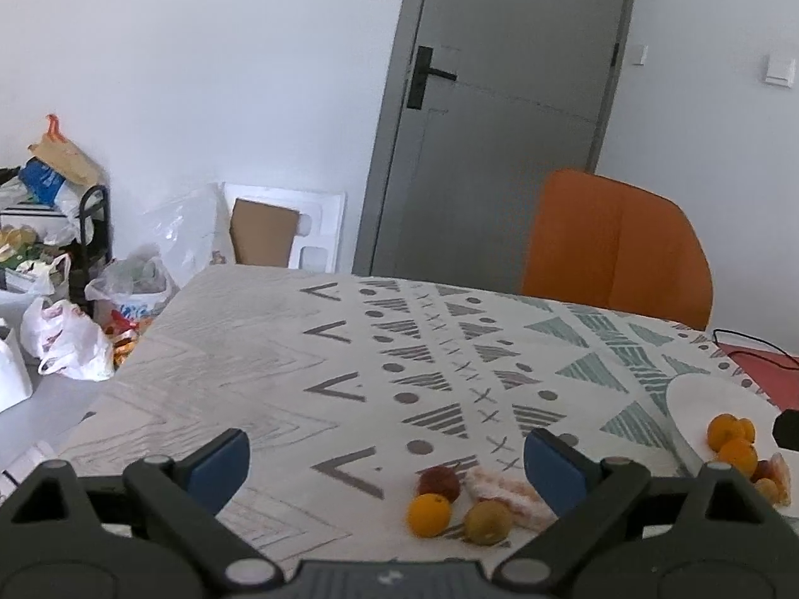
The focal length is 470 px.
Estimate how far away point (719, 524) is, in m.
0.061
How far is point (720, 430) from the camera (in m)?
0.345
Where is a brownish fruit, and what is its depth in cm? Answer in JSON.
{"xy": [487, 522], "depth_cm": 24.5}
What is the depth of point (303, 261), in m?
1.761
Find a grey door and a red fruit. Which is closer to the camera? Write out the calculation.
Grey door: pixel (507, 86), depth ≈ 154.5 cm
Red fruit: pixel (439, 481), depth ≈ 26.9 cm
Depths: 26.9 < 154.5
Closer to the camera: red fruit
